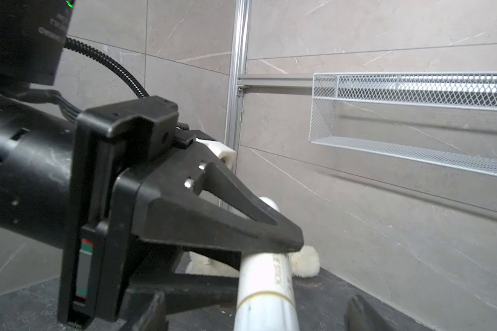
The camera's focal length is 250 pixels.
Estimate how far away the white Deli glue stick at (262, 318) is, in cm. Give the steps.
Physical size ≈ 2.3 cm
Edge pixels: (235, 318), (297, 318)
Size in pixels = 297 − 235 = 62 px
Depth = focal length × physical size / size in pixels = 250 × 2.3 / 62 = 9.3 cm
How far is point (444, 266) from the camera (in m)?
0.472
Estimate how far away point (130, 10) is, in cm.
57.0
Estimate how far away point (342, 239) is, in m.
0.607
